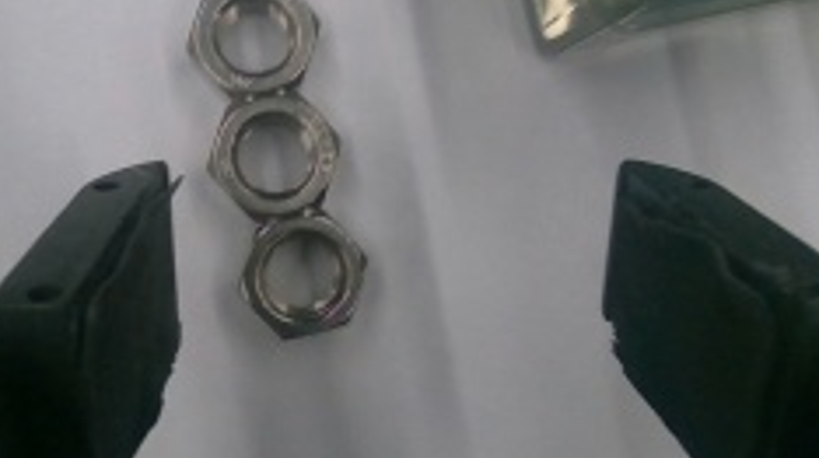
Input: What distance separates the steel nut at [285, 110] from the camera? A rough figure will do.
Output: It's about 14 centimeters away.
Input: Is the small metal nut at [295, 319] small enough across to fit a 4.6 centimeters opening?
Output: Yes.
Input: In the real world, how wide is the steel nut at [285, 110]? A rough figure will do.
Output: About 2 centimeters.
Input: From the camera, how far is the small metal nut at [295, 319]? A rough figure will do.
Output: It's 13 centimeters away.
